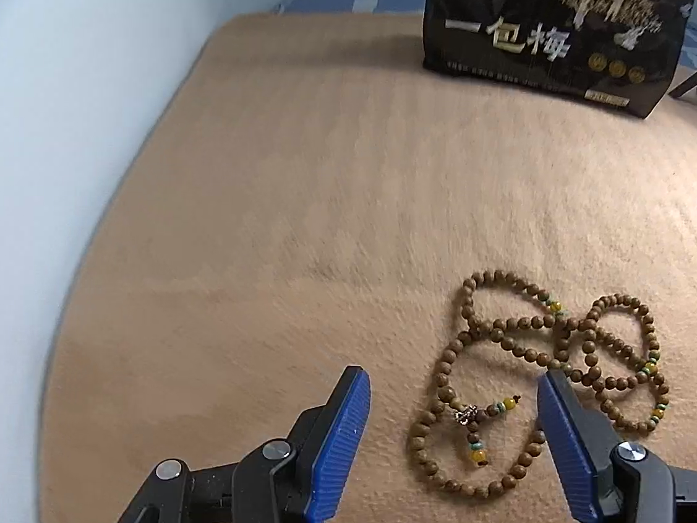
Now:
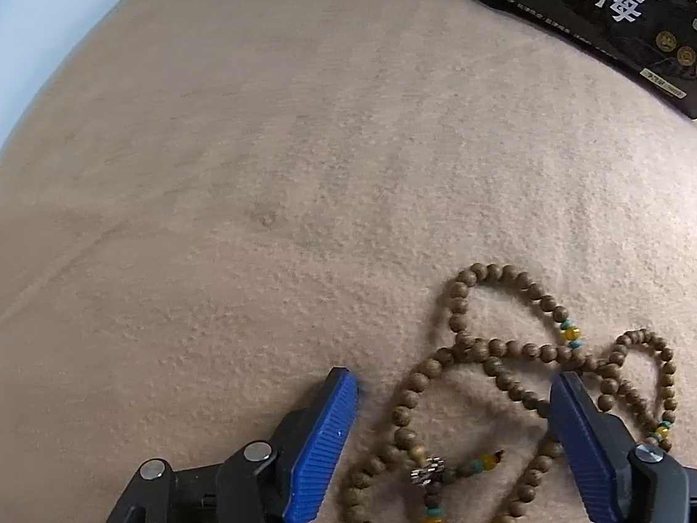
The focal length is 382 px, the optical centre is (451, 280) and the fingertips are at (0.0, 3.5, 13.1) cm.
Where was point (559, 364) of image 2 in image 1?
[548, 328]
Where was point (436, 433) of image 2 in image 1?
[469, 390]
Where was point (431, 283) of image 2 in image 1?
[446, 292]
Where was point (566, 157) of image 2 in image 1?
[530, 183]
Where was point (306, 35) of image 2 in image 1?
[313, 137]
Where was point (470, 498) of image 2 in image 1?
[504, 435]
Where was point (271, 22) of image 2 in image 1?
[285, 131]
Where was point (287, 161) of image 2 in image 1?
[330, 232]
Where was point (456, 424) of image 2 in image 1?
[481, 382]
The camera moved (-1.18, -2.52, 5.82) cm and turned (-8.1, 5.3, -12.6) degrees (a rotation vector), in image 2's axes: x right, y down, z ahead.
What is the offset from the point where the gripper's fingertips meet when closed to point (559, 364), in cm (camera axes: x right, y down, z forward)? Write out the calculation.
Same point in image 1: (548, 328)
Lens distortion: small
Corrected for the turn = (548, 328) rotated by (8.1, -5.3, 12.6) degrees = (504, 289)
Parallax in y = 289 - 364 = -75 px
Pixels from centre = 289 - 280 = 9 px
Depth = (focal length × move down - pixels from centre × move ahead) / parallax = (382 × (-2.52) - 9 × 5.82) / (-75) = (-962.64 - 52.38) / (-75) = -1015.02 / (-75) = 13.5 cm
Right of the camera ≈ 4.0 cm
Down from the camera ≈ 3.1 cm
Offset = (right, down, depth) - fingertips = (4.0, 3.1, 13.5) - (0.0, 3.5, 13.1) = (4.0, -0.4, 0.4) cm
If I closed now, would that point be between the fingertips? maybe
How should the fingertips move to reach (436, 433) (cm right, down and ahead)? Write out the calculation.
Same point in image 1: (469, 390)
Lens distortion: small
Corrected for the turn = (469, 390) rotated by (8.1, -5.3, 12.6) degrees = (416, 331)
Parallax in y = 331 - 433 = -102 px
Pixels from centre = 331 - 280 = 51 px
Depth = (focal length × move down - pixels from centre × move ahead) / parallax = (382 × (-2.52) - 51 × 5.82) / (-102) = (-962.64 - 296.82) / (-102) = -1259.46 / (-102) = 12.3 cm
Right of the camera ≈ -0.5 cm
Down from the camera ≈ 5.3 cm
Offset = (right, down, depth) - fingertips = (-0.5, 5.3, 12.3) - (0.0, 3.5, 13.1) = (-0.5, 1.8, -0.8) cm
If I closed now, would that point be between the fingertips? maybe
